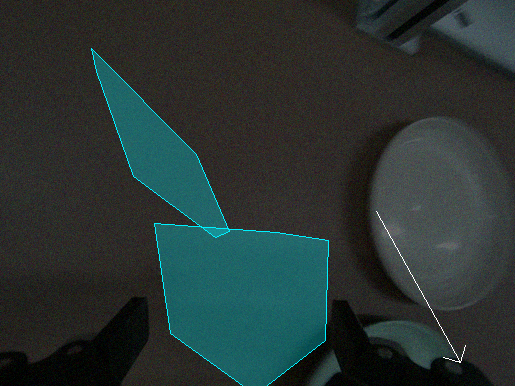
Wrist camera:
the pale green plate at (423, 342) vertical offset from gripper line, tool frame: Down 0.095 m
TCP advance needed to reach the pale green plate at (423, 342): 0.136 m
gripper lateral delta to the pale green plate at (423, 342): Right 0.173 m
